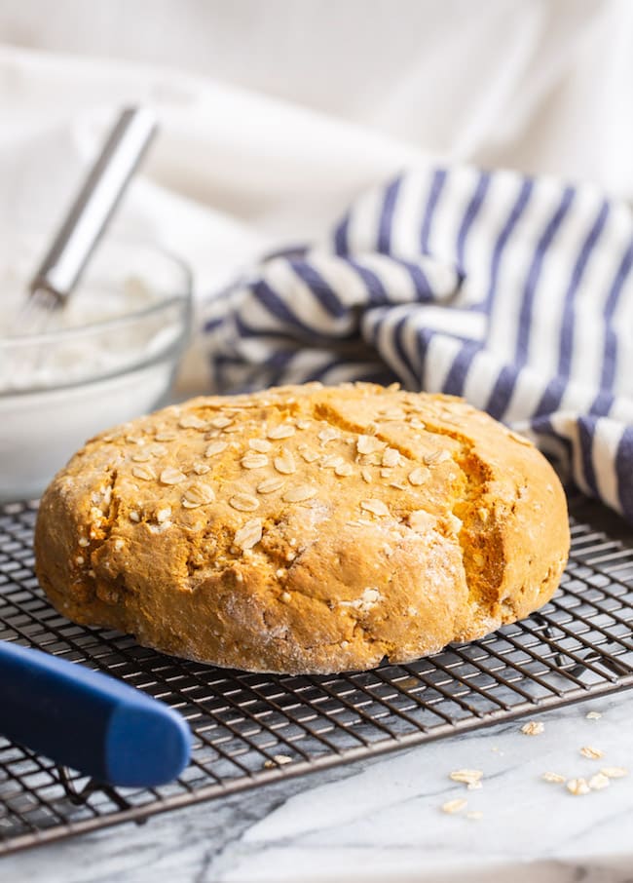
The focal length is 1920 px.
Say the depth of the round bread loaf at (304, 527). (Unit: inches) Format: JSON

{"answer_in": 25.7}

How big is the round bread loaf at (304, 527) along its longest side? (Unit: inches) Format: JSON

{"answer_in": 7.3}

